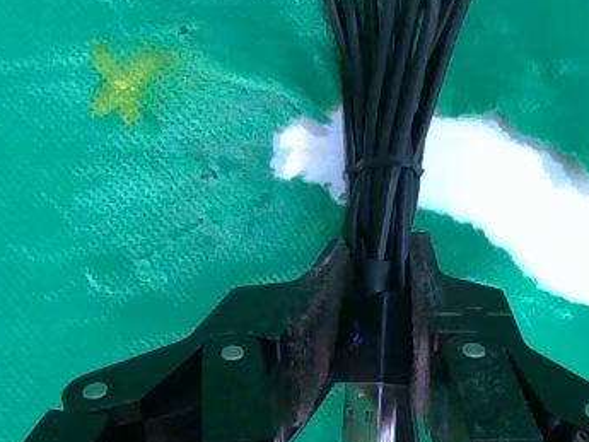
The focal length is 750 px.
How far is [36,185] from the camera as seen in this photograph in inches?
6.30

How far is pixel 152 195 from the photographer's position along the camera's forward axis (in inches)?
6.49

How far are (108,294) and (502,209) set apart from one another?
0.316ft

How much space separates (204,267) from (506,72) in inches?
3.48

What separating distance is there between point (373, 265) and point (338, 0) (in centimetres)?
6.2

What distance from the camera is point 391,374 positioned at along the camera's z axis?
142mm

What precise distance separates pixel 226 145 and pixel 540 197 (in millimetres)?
80

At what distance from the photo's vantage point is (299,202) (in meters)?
0.17

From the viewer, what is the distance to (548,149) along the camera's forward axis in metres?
0.19

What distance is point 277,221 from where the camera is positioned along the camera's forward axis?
0.17 metres

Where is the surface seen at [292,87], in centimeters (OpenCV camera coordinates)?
(0.0, -3.0, 17.2)

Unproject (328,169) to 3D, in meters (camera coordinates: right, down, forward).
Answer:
(0.008, -0.012, 0.174)

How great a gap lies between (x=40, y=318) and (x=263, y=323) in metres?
0.07

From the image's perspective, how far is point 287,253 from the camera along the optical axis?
0.17 meters

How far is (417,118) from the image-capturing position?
16.1 cm

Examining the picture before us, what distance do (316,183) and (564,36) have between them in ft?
0.25

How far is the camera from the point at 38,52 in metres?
0.16

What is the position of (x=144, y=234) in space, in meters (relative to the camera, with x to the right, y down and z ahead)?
(-0.033, 0.003, 0.164)
